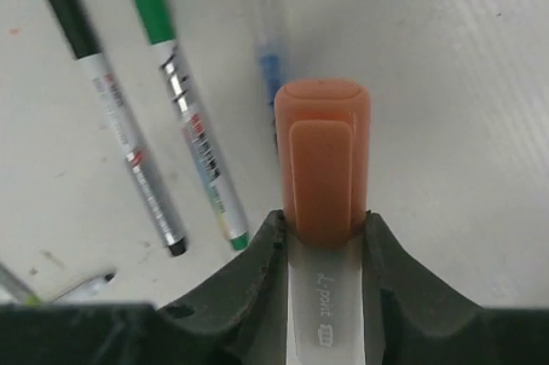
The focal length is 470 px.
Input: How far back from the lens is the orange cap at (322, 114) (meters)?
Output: About 0.109 m
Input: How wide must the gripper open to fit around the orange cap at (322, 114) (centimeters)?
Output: About 2.2 cm
